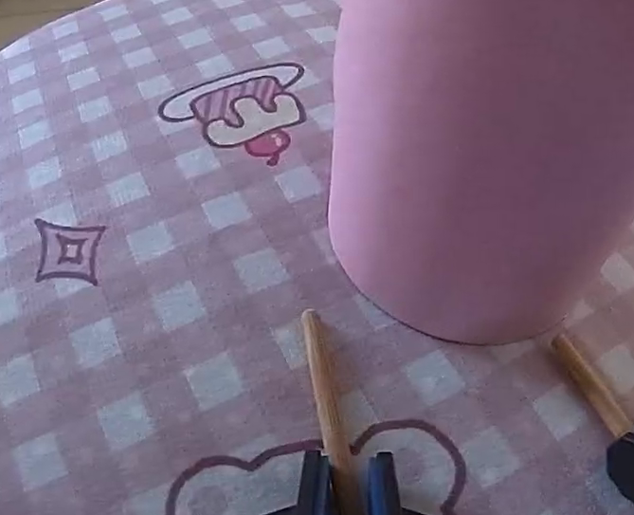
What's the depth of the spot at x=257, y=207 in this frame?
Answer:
170 mm
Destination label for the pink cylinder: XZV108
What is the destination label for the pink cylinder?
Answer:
XZV108
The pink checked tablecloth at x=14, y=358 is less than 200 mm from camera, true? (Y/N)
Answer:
Y
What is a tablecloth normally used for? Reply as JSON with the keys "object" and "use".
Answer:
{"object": "tablecloth", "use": "covering a table to protect or decorate it"}
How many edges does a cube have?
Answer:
12 edges
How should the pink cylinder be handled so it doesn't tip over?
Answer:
Grip it gently around its sides and keep it upright while moving it.
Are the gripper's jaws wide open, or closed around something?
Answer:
Closed around something
